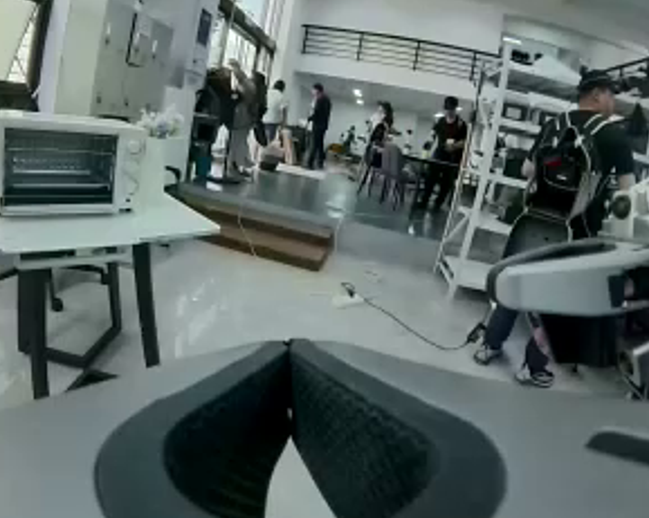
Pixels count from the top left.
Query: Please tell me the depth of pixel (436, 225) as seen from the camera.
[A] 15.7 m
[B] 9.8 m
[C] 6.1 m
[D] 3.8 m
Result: D
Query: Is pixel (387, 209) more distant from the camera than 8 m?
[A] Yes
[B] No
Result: B
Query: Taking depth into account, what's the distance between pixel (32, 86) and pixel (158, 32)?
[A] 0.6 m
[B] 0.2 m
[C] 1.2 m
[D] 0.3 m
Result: C
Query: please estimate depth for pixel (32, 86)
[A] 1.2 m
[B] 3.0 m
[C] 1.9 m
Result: C
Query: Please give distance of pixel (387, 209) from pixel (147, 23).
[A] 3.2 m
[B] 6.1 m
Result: A
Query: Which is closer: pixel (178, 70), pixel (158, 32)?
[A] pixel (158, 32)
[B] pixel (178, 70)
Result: A
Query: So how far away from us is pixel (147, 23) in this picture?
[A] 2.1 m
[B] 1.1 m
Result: A
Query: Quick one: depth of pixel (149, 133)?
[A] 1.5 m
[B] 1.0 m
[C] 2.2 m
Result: B
